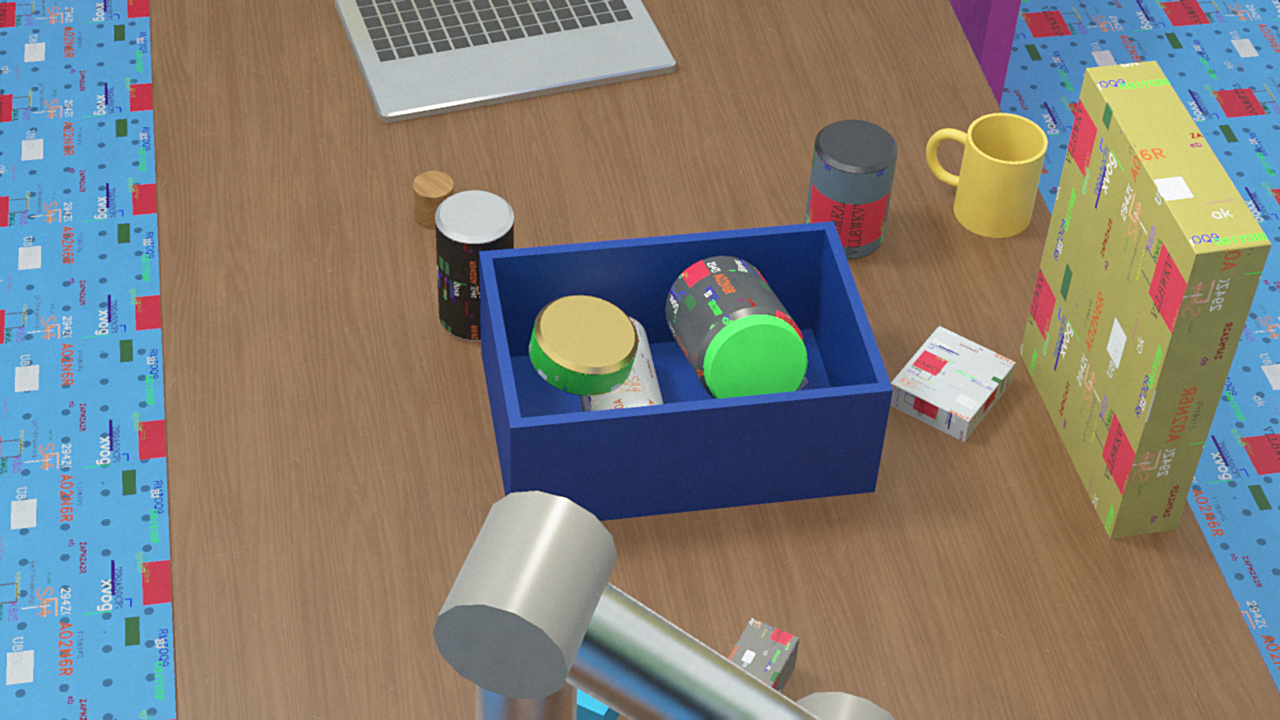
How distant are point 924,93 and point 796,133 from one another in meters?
0.15

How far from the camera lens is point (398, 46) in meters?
2.12

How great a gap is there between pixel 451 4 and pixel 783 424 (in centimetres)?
72.1

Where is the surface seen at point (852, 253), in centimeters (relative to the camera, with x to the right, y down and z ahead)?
(19.3, -9.7, 193.6)

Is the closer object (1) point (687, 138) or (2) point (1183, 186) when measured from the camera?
(2) point (1183, 186)

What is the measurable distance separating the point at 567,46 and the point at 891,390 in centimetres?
64.0

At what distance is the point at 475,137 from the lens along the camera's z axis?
6.721 feet

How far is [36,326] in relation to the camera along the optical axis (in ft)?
9.85

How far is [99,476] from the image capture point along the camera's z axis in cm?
281.0

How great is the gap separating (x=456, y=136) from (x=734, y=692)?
0.93 meters

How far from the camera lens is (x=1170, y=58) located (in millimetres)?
3548

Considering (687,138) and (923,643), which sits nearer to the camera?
(923,643)

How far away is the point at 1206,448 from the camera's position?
2924 mm

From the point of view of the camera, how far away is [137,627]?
2639 millimetres

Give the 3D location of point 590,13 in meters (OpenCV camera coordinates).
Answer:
(-0.050, -0.353, 2.175)

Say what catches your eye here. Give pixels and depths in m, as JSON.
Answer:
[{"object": "can", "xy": [583, 345], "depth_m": 1.699}]

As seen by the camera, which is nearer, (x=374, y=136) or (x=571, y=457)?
(x=571, y=457)

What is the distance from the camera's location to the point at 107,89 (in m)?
3.38
